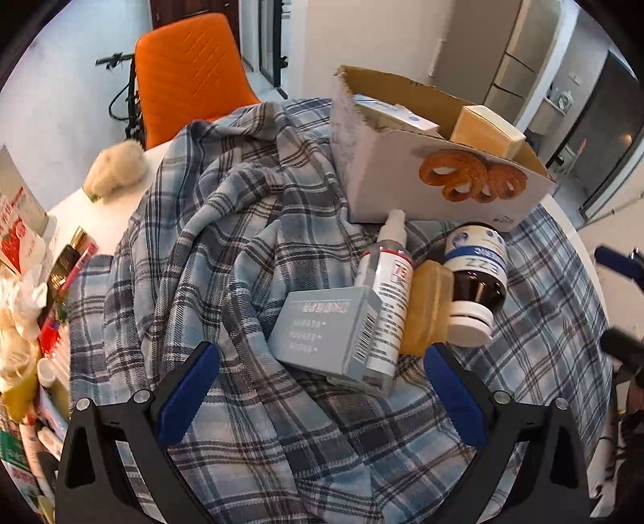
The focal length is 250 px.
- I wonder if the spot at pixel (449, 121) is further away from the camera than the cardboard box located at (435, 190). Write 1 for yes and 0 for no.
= 1
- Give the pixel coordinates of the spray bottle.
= (389, 298)
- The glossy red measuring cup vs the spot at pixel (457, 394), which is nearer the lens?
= Glossy red measuring cup not found.
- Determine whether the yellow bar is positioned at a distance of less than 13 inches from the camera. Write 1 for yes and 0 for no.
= 1
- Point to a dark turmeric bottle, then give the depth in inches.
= (475, 282), 5.5 inches
